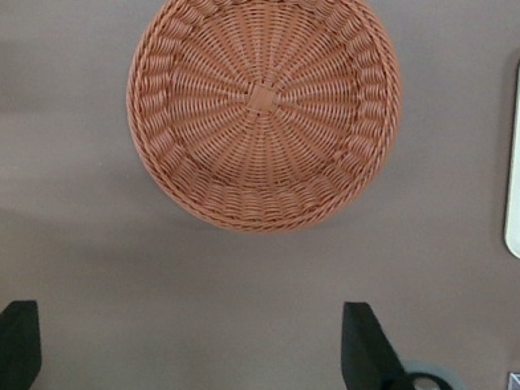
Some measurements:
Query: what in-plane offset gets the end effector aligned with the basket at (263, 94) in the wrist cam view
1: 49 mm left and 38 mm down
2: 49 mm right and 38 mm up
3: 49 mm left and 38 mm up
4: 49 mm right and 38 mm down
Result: 2
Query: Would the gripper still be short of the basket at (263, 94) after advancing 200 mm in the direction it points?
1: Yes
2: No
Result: 1
